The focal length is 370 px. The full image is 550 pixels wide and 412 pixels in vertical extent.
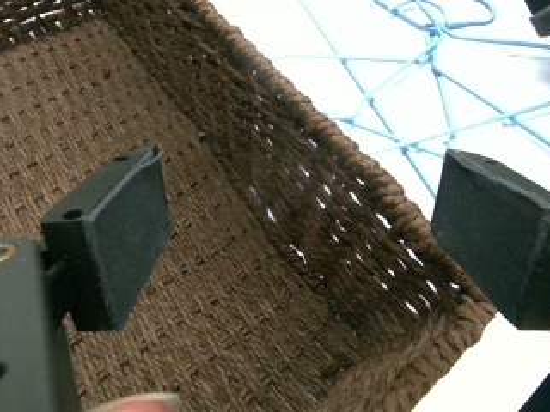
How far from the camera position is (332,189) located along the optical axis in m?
0.156

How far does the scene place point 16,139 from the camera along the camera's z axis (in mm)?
266

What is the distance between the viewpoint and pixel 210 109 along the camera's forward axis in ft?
0.778

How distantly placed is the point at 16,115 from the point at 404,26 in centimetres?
35.5

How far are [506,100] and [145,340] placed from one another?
350 millimetres

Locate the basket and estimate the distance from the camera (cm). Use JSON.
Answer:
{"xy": [329, 187], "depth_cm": 15.7}

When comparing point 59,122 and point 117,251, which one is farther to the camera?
point 59,122

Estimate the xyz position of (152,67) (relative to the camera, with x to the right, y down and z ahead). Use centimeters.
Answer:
(-9.8, -11.0, 29.7)

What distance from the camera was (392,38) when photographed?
0.362 metres

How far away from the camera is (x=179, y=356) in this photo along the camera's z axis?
0.202m

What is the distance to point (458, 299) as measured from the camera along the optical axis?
0.382 ft

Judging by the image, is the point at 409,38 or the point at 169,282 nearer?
the point at 169,282

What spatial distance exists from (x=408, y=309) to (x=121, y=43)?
12.24 inches

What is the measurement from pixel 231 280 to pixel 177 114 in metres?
0.140

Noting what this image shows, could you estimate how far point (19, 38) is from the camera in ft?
1.028

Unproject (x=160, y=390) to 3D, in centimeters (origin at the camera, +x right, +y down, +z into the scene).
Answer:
(-5.9, 9.6, 19.3)

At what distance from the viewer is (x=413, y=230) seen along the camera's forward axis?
4.84 inches

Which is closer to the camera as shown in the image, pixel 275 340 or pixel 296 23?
pixel 275 340
